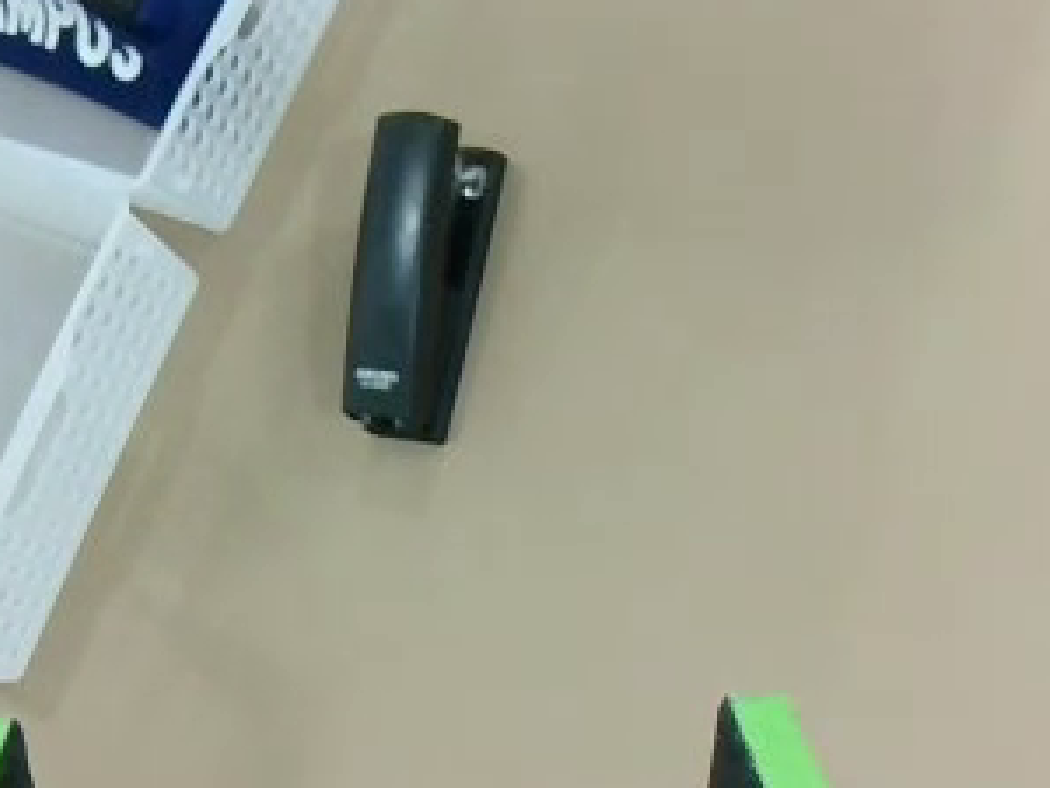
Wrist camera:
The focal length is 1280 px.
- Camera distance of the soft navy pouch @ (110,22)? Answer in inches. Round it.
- approx. 21 in
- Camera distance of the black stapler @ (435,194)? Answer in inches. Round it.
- approx. 18 in
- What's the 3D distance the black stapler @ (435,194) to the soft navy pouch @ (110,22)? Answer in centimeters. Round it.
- approx. 18 cm
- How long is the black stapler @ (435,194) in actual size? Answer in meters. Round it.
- approx. 0.12 m
